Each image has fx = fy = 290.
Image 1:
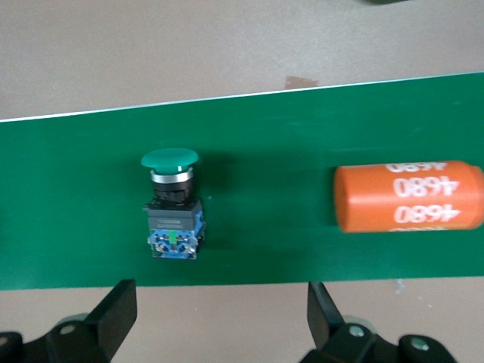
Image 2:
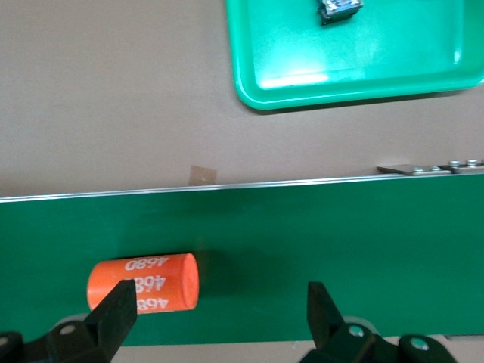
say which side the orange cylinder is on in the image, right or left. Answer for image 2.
left
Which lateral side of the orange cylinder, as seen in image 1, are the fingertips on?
left
